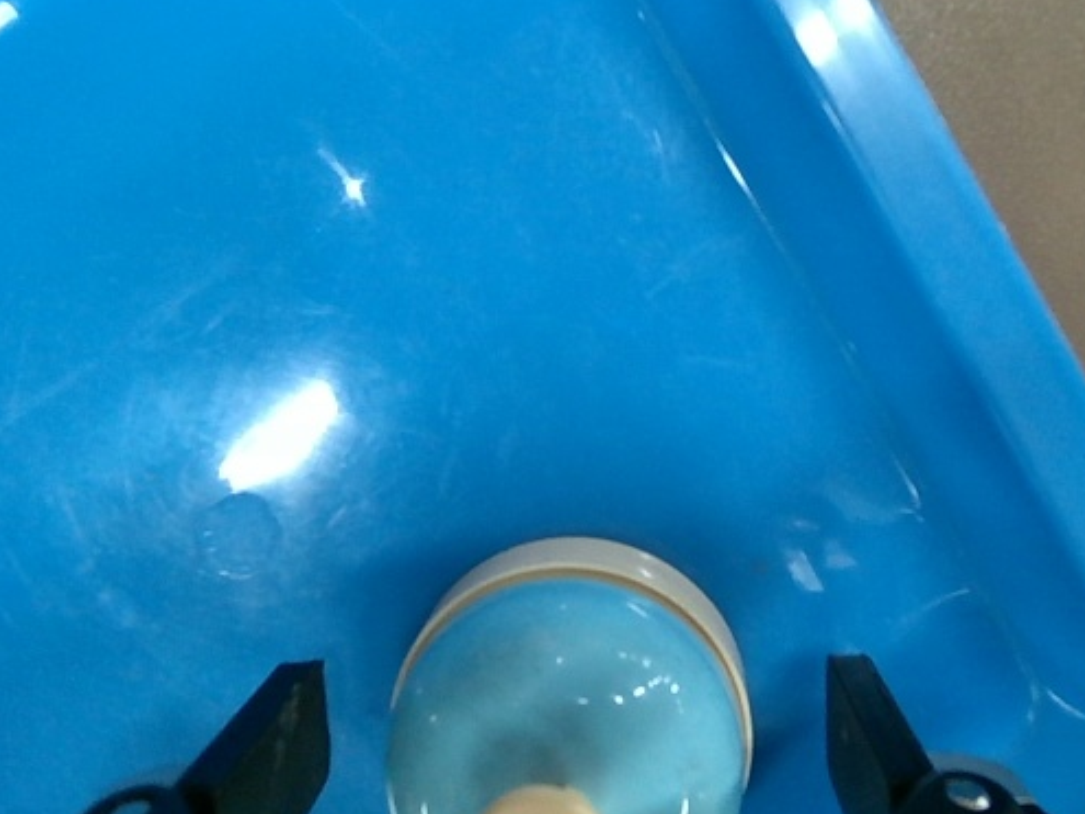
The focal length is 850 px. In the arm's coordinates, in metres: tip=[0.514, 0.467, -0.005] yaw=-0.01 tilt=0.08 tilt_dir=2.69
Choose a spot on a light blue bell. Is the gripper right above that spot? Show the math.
Light blue bell: pixel (575, 716)
Spot straight below the gripper: (575, 674)
Offset right in the picture: about 0.006 m
Offset up in the picture: about 0.012 m (as if seen from straight overhead; perspective puts the point's pixel below the landing spot)
Picture right, in the arm's axes = (cos(yaw), sin(yaw)) = (cos(-0.01), sin(-0.01)) = (1.000, -0.010)
Picture up, in the arm's axes = (-sin(yaw), cos(yaw)) = (0.010, 1.000)
Move = offset right * picture right + offset up * picture up = 0.006 * (1.000, -0.010) + 0.012 * (0.010, 1.000) = (0.006, 0.012) m
Target = tip + move = (0.514, 0.467) + (0.006, 0.012) = (0.520, 0.479) m
Distance to move = sqrt(0.006^2 + 0.012^2) = 0.013 m
Lined up (within 0.02 m)? 0.013 < 0.02, so yes
